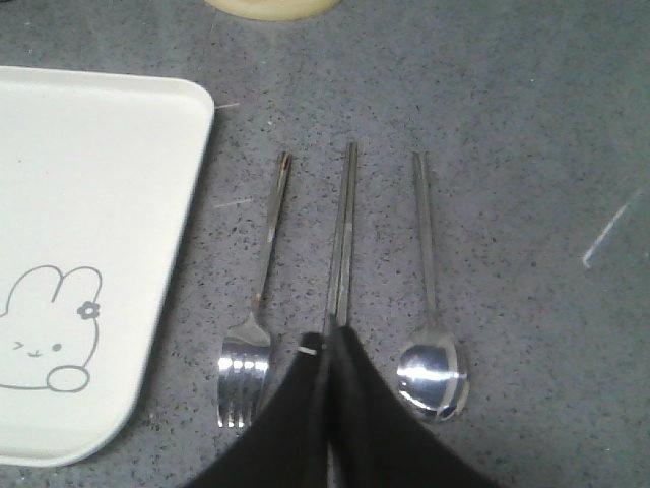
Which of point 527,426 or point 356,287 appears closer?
point 527,426

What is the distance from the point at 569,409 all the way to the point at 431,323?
78 millimetres

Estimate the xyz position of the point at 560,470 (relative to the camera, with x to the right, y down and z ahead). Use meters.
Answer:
(0.111, 0.111, 0.235)

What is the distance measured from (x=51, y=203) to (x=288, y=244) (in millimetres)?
150

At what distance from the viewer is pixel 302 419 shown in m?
0.077

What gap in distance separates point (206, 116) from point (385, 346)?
20.5 cm

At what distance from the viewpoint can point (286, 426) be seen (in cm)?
7.6

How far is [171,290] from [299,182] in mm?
109

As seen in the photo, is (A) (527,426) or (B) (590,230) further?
(B) (590,230)

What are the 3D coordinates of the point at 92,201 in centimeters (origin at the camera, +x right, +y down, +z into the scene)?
(-14.3, -1.9, 31.5)

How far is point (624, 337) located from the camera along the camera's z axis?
0.277 metres

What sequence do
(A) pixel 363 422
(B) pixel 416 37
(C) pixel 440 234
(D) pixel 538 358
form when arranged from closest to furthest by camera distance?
(A) pixel 363 422, (D) pixel 538 358, (C) pixel 440 234, (B) pixel 416 37

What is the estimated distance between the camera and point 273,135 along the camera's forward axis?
0.359 m

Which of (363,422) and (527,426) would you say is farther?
(527,426)

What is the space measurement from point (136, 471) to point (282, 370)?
0.079 meters

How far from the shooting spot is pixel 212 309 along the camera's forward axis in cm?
27.6

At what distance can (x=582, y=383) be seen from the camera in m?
0.260

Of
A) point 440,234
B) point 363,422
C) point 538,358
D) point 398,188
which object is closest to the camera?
point 363,422

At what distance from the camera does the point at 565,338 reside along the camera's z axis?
0.902 ft

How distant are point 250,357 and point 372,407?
18.7 cm

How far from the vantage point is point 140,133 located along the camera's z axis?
35.1 centimetres

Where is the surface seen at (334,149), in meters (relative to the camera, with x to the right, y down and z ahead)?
(0.009, -0.058, 0.353)

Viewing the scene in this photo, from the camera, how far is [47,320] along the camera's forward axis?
0.267 m
